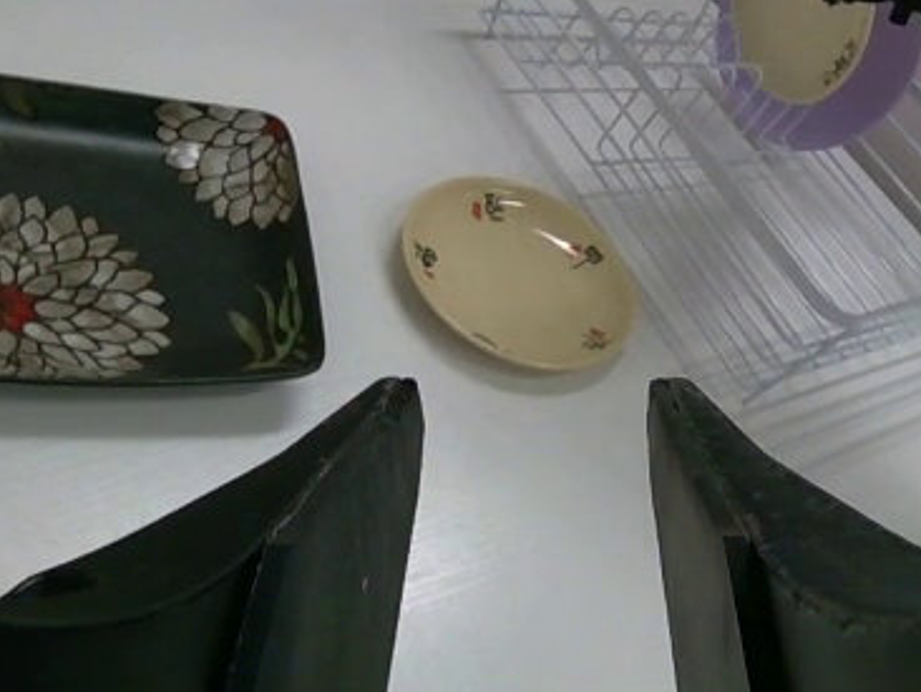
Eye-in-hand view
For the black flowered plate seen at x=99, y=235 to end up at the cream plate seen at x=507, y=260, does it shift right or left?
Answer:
Right
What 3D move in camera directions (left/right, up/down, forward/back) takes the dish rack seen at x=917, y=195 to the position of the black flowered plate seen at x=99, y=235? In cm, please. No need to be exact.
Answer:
Left: 56 cm, down: 6 cm, back: 44 cm
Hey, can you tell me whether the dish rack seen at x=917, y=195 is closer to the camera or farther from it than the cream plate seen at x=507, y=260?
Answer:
Farther
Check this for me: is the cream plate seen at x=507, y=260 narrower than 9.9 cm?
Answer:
Nope
